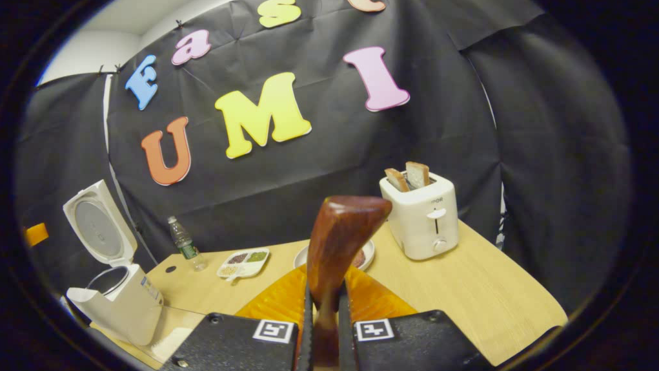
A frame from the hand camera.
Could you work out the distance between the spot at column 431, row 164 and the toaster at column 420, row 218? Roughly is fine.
48 cm.
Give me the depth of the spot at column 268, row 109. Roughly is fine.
74 cm.
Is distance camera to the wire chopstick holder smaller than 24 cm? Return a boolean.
I can't answer that: there isn't a wire chopstick holder in the photo.
